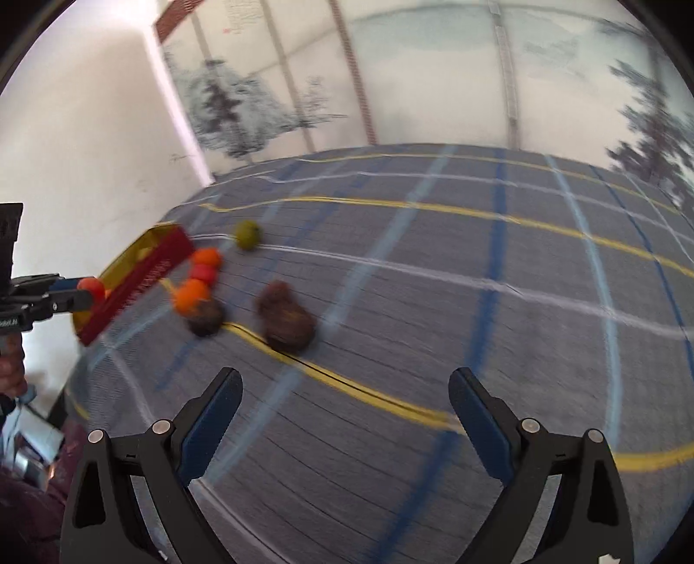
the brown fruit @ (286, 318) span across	0.036 meters.
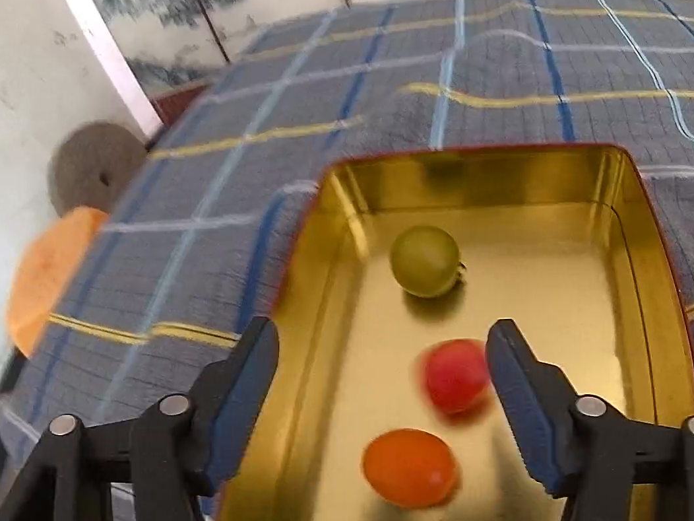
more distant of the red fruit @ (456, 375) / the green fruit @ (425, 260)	The green fruit.
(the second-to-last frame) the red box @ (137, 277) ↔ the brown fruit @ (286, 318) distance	0.268 meters.
